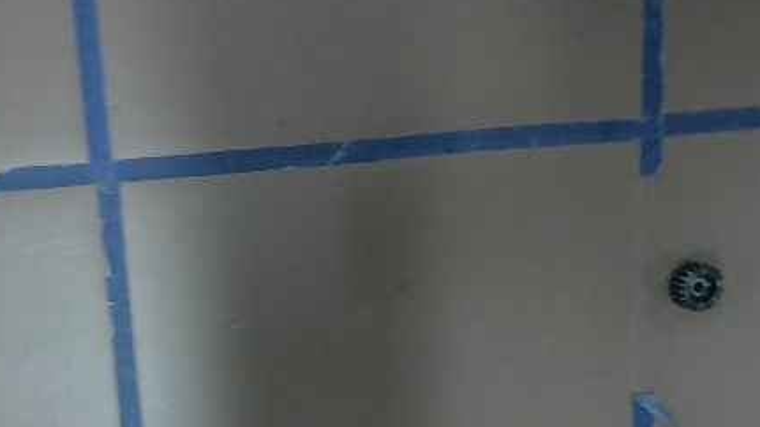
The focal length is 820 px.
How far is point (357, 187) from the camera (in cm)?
36.5
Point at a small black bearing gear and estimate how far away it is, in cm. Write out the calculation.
Location: (697, 281)
Opposite edges: (669, 285), (722, 285)
Span in pixels = 722 - 669 = 53 px
True span ≈ 2.3 cm
Distance = focal length × true span / span in pixels = 820 × 2.3 / 53 = 35.6 cm
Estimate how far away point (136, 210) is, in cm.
36.5
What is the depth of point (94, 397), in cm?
38.0
